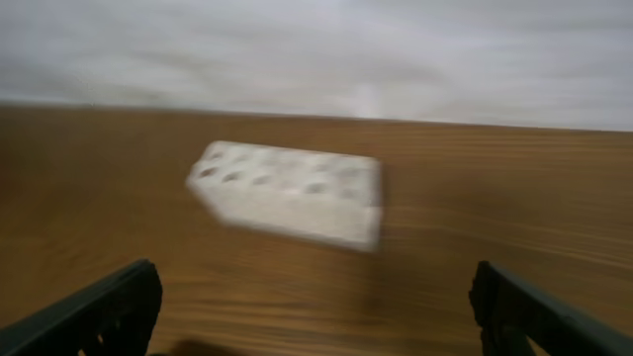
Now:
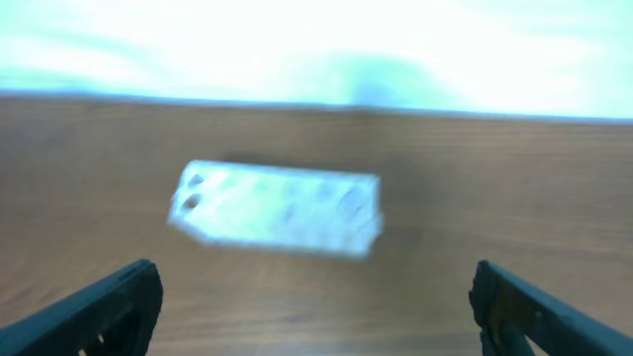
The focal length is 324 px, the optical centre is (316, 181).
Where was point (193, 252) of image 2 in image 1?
[215, 234]
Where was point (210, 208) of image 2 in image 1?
[222, 177]
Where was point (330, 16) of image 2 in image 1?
[350, 20]
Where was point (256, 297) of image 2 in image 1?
[262, 279]
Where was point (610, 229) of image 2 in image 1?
out of view
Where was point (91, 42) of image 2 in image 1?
[167, 59]
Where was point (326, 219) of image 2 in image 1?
[325, 192]
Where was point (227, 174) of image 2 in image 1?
[243, 151]
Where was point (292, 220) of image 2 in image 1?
[293, 192]
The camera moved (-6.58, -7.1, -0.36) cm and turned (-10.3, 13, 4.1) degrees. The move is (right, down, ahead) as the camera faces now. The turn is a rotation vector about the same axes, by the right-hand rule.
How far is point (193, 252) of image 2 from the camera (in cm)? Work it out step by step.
Same point in image 1: (215, 234)
Lens distortion: small
Corrected for the turn = (215, 234) rotated by (10.3, -13, -4.1) degrees = (131, 188)
Parallax in y = 188 - 252 = -64 px
Pixels from centre = 188 - 181 = 7 px
Depth = (focal length × move down - pixels from centre × move ahead) / parallax = (324 × (-7.1) - 7 × (-0.36)) / (-64) = (-2300.4 - (-2.52)) / (-64) = -2297.88 / (-64) = 35.9 cm
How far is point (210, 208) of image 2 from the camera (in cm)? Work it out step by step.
Same point in image 1: (222, 177)
Lens distortion: small
Corrected for the turn = (222, 177) rotated by (10.3, -13, -4.1) degrees = (130, 125)
Parallax in y = 125 - 208 = -83 px
Pixels from centre = 125 - 181 = -56 px
Depth = (focal length × move down - pixels from centre × move ahead) / parallax = (324 × (-7.1) - (-56) × (-0.36)) / (-83) = (-2300.4 - 20.16) / (-83) = -2320.56 / (-83) = 28.0 cm
